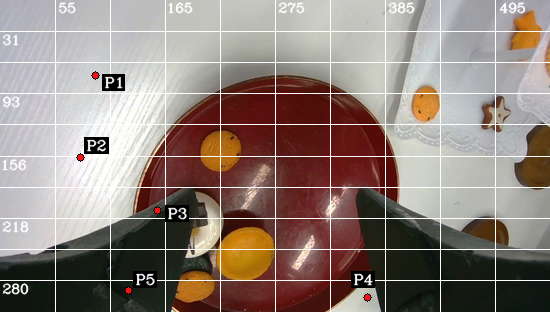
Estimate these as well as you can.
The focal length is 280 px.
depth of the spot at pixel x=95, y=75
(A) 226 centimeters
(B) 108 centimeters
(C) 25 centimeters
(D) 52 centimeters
C
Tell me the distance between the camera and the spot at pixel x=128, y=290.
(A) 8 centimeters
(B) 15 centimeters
A
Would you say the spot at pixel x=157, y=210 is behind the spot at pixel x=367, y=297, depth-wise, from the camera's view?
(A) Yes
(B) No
B
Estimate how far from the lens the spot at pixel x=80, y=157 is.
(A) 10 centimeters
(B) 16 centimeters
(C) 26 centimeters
C
